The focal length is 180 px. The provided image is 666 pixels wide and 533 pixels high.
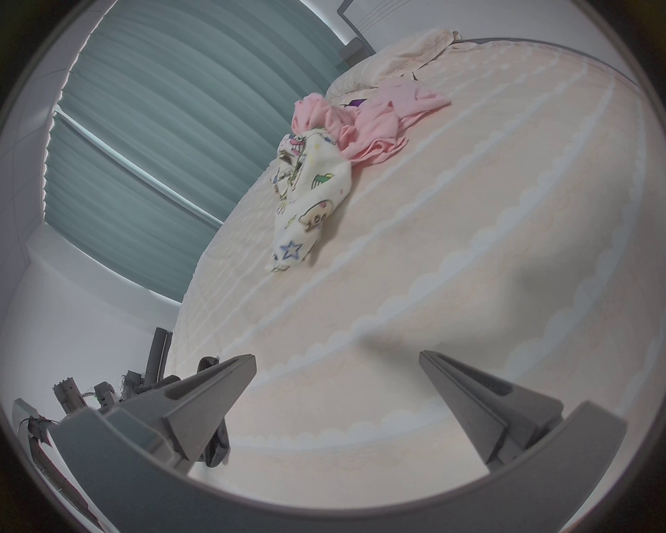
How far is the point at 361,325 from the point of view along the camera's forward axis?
144mm

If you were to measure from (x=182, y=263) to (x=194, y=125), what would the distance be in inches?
57.55

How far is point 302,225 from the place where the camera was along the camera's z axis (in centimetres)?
19.2

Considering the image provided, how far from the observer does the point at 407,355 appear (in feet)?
0.36

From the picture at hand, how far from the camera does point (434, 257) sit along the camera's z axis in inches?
5.07

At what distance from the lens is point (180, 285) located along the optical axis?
1.90 meters

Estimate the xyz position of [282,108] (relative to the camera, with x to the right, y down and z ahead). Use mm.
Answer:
(-362, -1160, 1024)

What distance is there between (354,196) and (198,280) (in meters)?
1.05

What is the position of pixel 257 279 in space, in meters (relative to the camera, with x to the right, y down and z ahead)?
(-0.137, 0.023, 0.315)

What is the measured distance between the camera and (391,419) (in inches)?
3.73

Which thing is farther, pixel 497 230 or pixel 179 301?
pixel 179 301

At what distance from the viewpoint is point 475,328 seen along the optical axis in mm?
90

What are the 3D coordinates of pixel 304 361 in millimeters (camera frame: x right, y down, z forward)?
(-28, 93, 165)

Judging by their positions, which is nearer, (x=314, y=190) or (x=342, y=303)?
(x=342, y=303)

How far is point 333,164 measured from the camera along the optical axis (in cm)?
23.6

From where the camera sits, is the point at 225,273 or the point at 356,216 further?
the point at 225,273

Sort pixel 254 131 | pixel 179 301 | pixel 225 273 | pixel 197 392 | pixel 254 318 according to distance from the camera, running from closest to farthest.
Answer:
pixel 197 392 < pixel 254 318 < pixel 225 273 < pixel 254 131 < pixel 179 301

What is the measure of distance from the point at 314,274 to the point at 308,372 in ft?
0.35

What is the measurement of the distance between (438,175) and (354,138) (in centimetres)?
15.2

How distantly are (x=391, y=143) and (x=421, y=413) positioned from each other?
291 millimetres

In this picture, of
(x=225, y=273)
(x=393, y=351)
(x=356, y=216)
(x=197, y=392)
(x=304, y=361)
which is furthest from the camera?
(x=225, y=273)

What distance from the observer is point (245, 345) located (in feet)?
0.81

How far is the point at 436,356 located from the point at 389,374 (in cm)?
4.9
